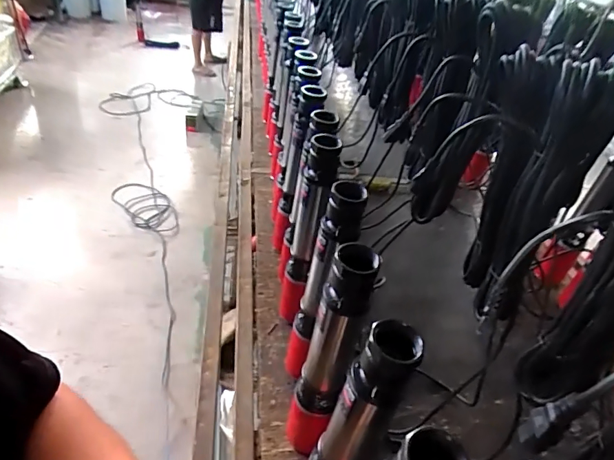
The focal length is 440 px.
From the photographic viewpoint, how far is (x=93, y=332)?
187.2 cm

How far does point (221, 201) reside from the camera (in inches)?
54.46

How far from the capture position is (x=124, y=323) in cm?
184.8

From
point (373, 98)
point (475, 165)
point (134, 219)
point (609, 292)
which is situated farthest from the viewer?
point (134, 219)

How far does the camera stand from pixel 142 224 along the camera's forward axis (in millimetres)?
2379

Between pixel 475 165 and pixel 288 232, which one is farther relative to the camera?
pixel 475 165

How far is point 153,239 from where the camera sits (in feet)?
7.610

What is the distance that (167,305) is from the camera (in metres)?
1.916

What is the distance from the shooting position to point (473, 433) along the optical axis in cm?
87.1

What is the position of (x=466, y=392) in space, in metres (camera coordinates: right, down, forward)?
(0.334, 0.341, 0.921)

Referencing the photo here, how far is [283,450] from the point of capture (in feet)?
2.532

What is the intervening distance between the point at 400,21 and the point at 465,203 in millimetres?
769

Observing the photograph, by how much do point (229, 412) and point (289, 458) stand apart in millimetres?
758

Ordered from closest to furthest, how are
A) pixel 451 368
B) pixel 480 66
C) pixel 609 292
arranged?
pixel 609 292, pixel 480 66, pixel 451 368

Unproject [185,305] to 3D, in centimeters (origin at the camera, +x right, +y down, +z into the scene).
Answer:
(-55.0, 34.1, 199.0)

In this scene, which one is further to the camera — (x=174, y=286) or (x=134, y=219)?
(x=134, y=219)

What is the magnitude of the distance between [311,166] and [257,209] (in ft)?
1.843

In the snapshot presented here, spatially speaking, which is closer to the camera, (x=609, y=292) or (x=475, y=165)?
(x=609, y=292)

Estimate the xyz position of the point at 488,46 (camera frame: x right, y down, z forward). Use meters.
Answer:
(0.263, -0.266, 0.637)

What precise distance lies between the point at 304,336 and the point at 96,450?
18.88 inches

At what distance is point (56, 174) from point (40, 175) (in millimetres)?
83

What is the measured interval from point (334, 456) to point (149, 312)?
1494 millimetres

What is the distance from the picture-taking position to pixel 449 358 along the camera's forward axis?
1005 mm
